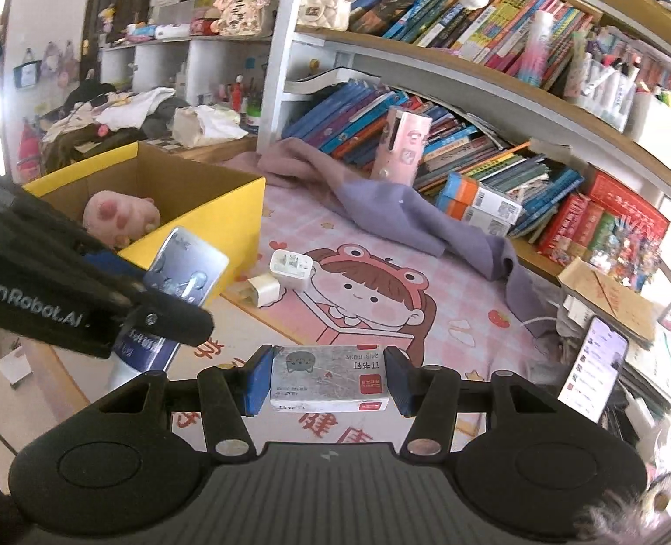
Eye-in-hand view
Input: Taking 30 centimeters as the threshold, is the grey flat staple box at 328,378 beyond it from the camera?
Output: No.
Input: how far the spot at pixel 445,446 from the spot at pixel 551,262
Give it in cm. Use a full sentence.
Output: From the spot at pixel 445,446 to the spot at pixel 551,262 it is 64.2 centimeters.
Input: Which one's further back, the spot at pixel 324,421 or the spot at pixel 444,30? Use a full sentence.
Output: Looking at the spot at pixel 324,421 and the spot at pixel 444,30, the one further back is the spot at pixel 444,30.
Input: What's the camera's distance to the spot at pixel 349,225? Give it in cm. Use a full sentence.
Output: In this image, the depth of the spot at pixel 349,225 is roughly 54.6 centimeters.
